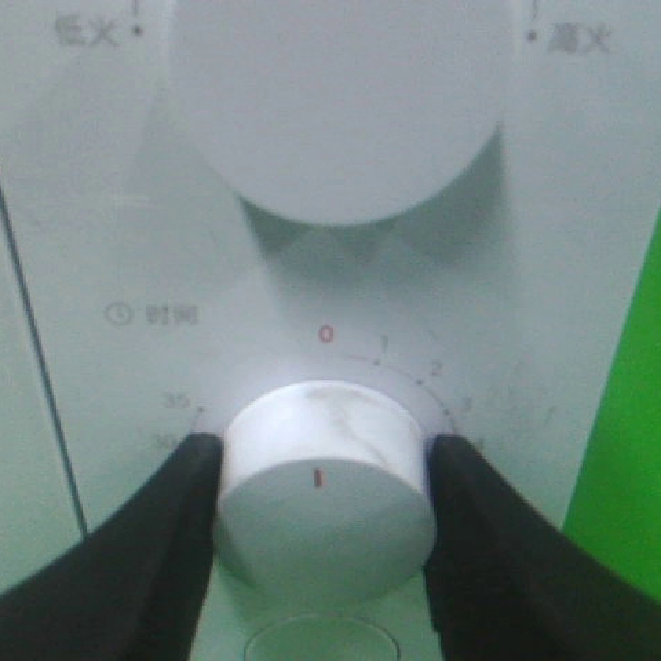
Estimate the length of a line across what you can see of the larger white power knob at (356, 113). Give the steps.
Actual size ≈ 3.4 cm
Edges: (181, 113), (499, 113)
Size in pixels = 499 - 181 = 318 px
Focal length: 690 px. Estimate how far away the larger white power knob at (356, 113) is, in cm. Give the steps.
Depth = focal length * actual size / size in pixels = 690 * 3.4 / 318 = 7.4 cm
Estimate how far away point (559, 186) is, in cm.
9.6
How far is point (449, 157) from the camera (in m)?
0.07
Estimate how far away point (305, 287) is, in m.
0.10
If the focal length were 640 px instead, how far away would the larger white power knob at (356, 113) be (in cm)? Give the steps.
Depth = focal length * actual size / size in pixels = 640 * 3.4 / 318 = 6.8 cm
